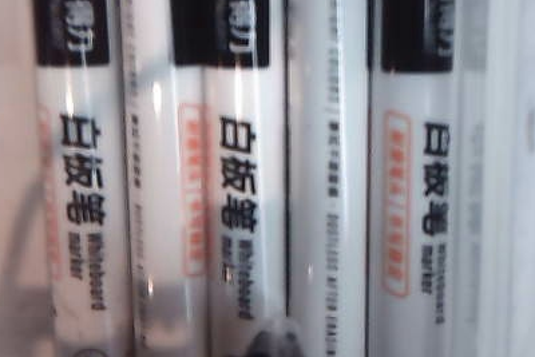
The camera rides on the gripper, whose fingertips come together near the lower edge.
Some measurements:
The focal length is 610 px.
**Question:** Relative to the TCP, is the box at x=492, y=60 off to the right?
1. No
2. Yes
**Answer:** 2

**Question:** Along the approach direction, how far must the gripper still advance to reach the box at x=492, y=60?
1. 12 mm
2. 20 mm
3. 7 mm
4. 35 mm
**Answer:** 4

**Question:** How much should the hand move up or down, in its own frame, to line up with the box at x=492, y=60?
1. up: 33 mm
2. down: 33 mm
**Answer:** 1

